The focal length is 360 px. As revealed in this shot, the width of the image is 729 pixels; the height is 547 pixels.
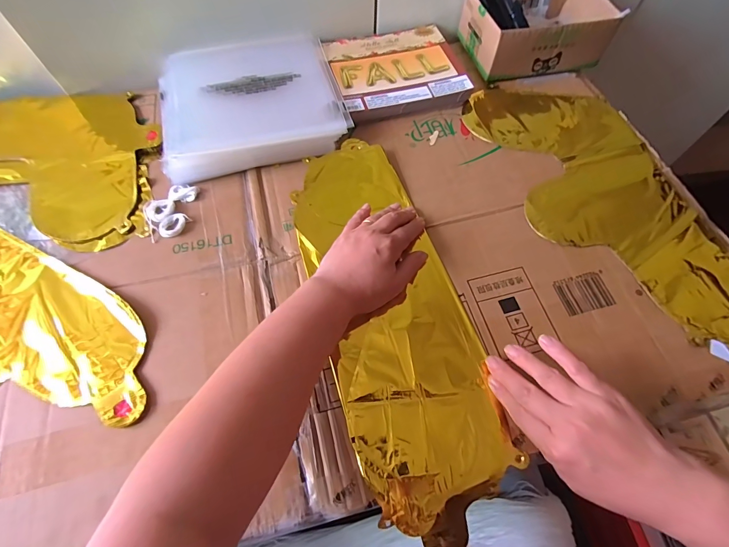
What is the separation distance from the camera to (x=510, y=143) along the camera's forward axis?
0.488 m

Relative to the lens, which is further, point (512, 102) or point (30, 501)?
point (512, 102)

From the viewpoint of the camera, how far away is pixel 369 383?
34.1cm

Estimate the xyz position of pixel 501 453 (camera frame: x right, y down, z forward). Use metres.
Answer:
(0.120, 0.157, 0.318)

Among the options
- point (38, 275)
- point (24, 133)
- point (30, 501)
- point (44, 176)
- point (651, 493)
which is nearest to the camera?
point (651, 493)

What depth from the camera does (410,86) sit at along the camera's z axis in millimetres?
513

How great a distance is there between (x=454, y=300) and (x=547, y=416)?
0.135 m

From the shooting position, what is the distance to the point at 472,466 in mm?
312

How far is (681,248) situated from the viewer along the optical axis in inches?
16.18

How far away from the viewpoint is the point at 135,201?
44.1 cm

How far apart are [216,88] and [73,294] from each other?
31.7 centimetres

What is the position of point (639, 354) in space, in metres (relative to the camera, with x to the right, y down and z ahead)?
(0.271, 0.080, 0.359)

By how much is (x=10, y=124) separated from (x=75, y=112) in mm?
82

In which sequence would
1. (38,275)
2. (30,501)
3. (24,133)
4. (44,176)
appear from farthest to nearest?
(24,133) > (44,176) > (38,275) > (30,501)

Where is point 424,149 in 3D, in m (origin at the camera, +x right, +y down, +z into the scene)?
(0.080, -0.166, 0.485)

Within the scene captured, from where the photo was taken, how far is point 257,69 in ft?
1.716

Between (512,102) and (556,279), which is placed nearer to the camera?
(556,279)

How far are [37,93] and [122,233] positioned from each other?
1.157 feet

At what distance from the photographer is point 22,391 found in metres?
0.338

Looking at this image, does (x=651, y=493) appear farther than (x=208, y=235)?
No

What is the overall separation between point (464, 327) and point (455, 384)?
0.195 ft

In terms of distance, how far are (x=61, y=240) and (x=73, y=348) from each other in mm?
136

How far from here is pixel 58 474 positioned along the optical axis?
1.016 ft
